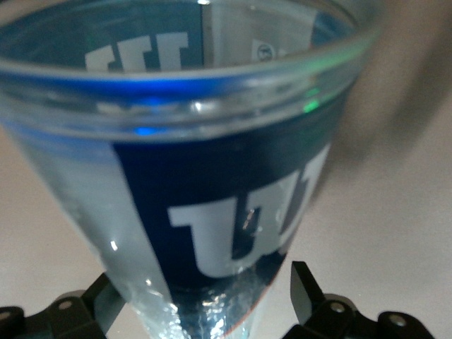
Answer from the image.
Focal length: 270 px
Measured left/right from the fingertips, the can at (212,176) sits 0.3 centimeters right.
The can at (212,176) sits 12.4 centimeters from the camera.
